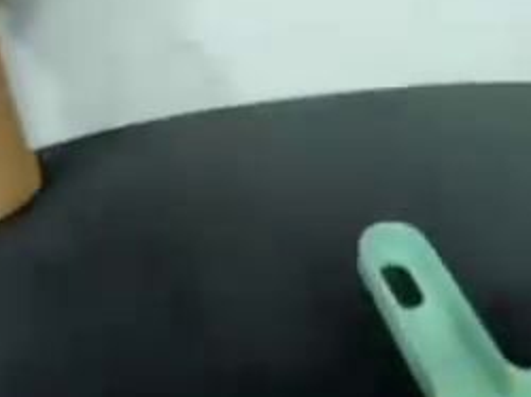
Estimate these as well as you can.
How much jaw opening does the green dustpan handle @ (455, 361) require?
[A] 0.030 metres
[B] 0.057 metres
A
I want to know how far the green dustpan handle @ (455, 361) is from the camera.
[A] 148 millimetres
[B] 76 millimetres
A
